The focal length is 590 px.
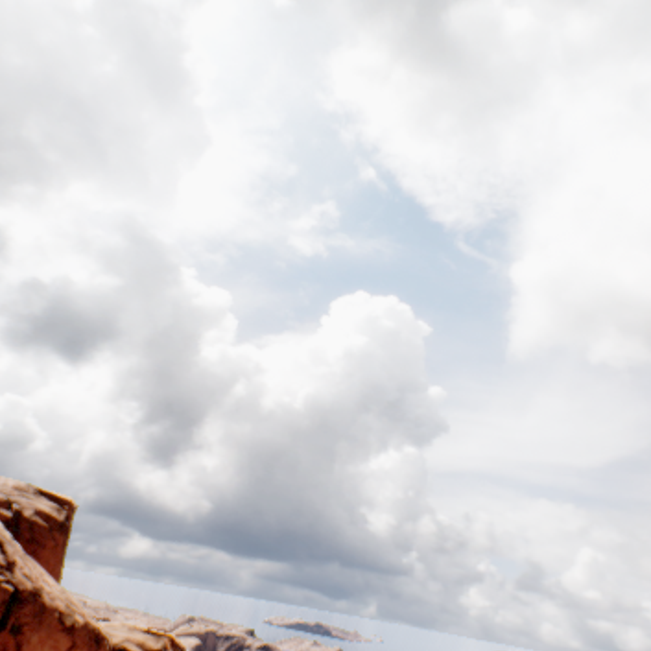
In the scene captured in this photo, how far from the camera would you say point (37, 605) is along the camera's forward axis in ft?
100.0

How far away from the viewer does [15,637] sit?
29109 millimetres

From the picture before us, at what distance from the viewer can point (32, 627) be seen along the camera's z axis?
2994 cm

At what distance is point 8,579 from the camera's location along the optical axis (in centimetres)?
2949

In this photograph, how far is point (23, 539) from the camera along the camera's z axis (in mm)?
37194

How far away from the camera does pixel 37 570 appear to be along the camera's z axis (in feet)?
109

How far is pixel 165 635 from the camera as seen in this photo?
181 ft

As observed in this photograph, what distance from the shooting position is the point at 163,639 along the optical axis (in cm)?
5426
